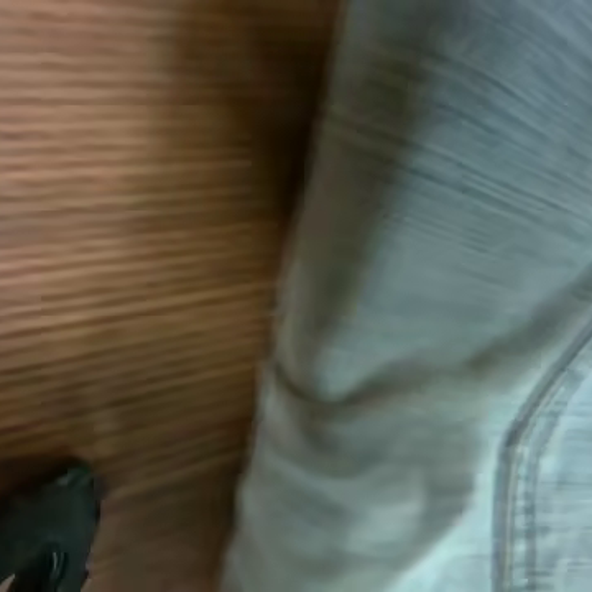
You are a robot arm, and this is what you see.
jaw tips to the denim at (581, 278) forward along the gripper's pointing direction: 6.4 centimetres.
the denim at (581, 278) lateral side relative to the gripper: Right.
